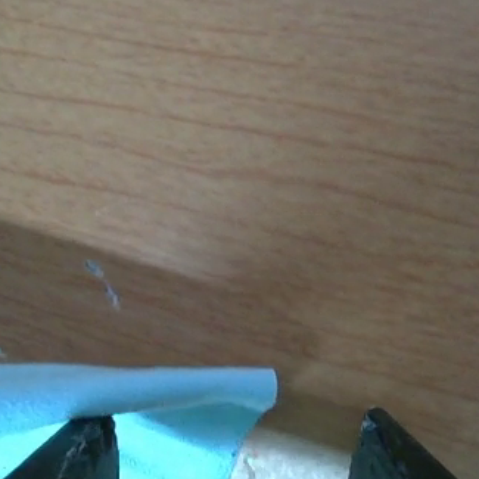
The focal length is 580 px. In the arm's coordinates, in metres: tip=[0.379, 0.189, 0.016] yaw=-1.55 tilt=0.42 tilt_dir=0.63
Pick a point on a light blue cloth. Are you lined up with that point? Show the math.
Light blue cloth: at (177, 453)
Where the gripper would land: (242, 414)
Error right in the picture ~ -0.012 m
Error up in the picture ~ -0.009 m
Picture right, in the arm's axes = (cos(yaw), sin(yaw)) = (cos(-1.55), sin(-1.55)) = (0.021, -1.000)
Picture up, in the arm's axes = (-sin(yaw), cos(yaw)) = (1.000, 0.021)
Move = error right * picture right + error up * picture up = -0.012 * (0.021, -1.000) + (-0.009) * (1.000, 0.021) = (-0.009, 0.012) m
Goal = tip + move = (0.379, 0.189) + (-0.009, 0.012) = (0.370, 0.201) m
Distance to move = sqrt((-0.009)**2 + 0.012**2) = 0.015 m
Lined up (within 0.02 m)? 0.015 < 0.02, so yes
